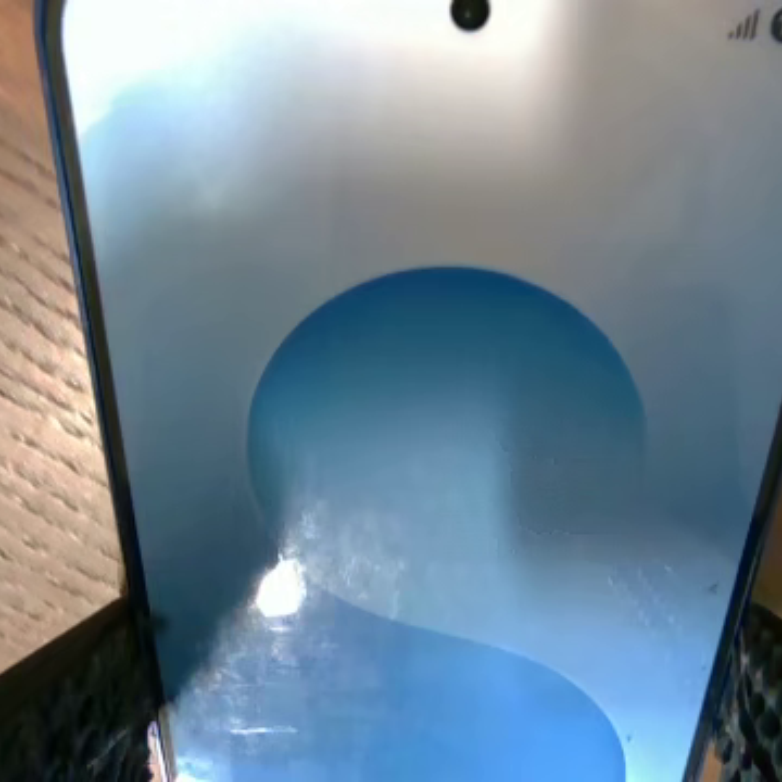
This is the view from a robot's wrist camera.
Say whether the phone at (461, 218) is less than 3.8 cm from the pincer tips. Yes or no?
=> No
